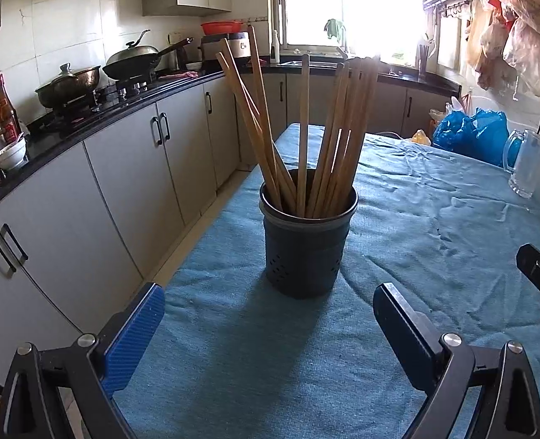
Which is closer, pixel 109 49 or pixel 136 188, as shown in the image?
pixel 136 188

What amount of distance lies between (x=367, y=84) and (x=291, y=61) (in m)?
1.780

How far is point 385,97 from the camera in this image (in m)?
1.280

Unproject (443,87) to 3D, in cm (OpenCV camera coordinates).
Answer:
(106.1, -79.2, 114.0)

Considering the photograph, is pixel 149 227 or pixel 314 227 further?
pixel 149 227

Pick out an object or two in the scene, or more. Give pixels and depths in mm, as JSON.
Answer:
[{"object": "kitchen counter", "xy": [76, 129], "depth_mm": 619}, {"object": "dark round holder", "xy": [308, 244], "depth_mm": 195}, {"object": "blue tablecloth", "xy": [418, 225], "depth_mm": 325}]

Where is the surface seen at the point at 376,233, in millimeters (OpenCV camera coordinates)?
(139, 19, 315)

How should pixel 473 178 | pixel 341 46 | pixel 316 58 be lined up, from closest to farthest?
pixel 473 178 → pixel 341 46 → pixel 316 58

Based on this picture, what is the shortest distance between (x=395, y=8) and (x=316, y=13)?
2.132ft

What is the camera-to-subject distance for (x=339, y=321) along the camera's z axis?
8.70 inches

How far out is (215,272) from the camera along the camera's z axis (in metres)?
0.266

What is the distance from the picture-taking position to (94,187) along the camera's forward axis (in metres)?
0.721

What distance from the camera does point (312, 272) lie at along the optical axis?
0.713ft

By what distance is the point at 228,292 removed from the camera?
0.246 metres

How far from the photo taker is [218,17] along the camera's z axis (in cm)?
165.1

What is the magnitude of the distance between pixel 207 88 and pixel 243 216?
1194 millimetres

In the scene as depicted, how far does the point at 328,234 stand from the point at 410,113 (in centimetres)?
149.0

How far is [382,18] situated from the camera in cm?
138.3
